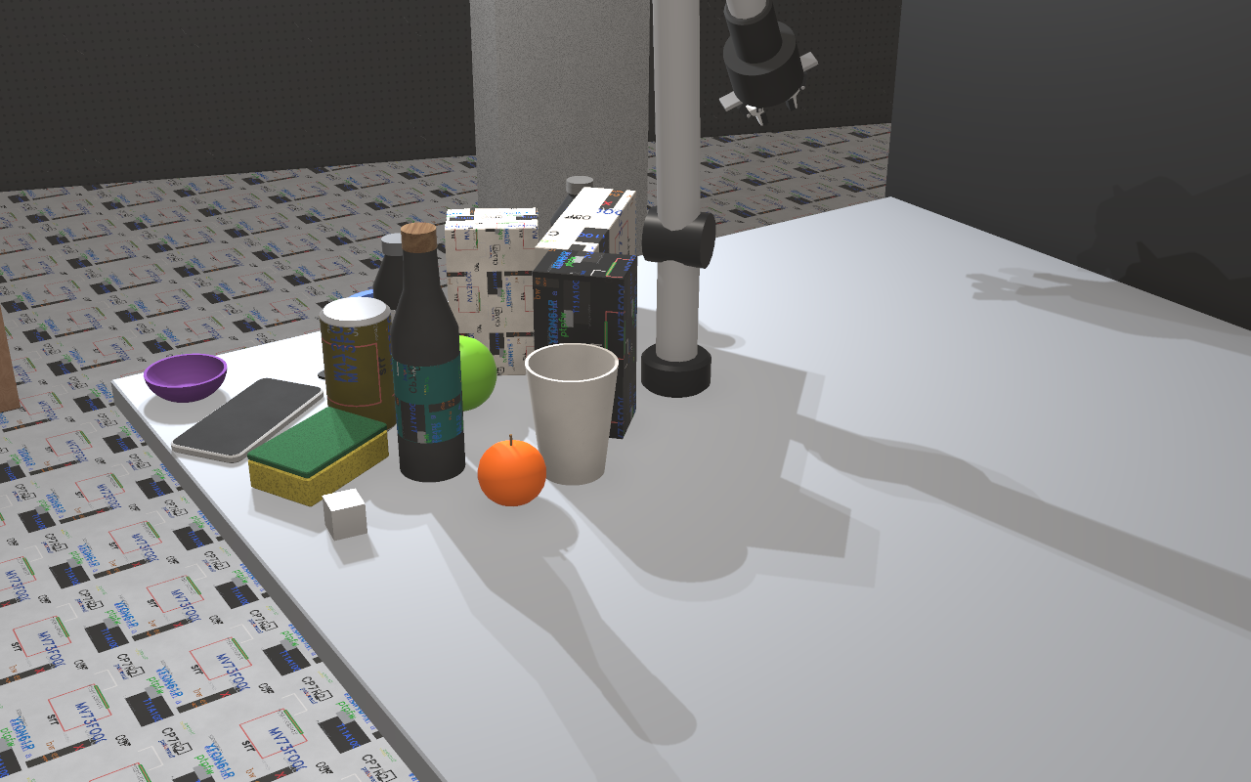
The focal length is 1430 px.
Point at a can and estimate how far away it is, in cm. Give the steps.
Position in the image: (359, 358)
Edge pixels: (354, 297), (360, 414)
Span in pixels = √((360 - 354)² + (414 - 297)²) = 117 px
Actual span ≈ 11.0 cm
Distance from the camera = focal length · actual span / span in pixels = 1430 · 11.0 / 117 = 134.4 cm
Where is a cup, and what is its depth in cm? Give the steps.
Position in the image: (572, 409)
Edge pixels: (571, 343), (571, 485)
Span in pixels = 485 - 343 = 142 px
Actual span ≈ 12.9 cm
Distance from the camera = focal length · actual span / span in pixels = 1430 · 12.9 / 142 = 129.9 cm
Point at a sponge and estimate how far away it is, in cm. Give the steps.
Position in the image: (318, 456)
Edge pixels: (260, 490), (380, 421)
Span in pixels = √((380 - 260)² + (490 - 421)²) = 138 px
Actual span ≈ 12.4 cm
Distance from the camera = focal length · actual span / span in pixels = 1430 · 12.4 / 138 = 128.5 cm
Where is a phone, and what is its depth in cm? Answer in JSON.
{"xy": [247, 420], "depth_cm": 137.7}
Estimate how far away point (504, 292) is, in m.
1.450
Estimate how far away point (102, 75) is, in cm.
445.4
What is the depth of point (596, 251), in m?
1.379
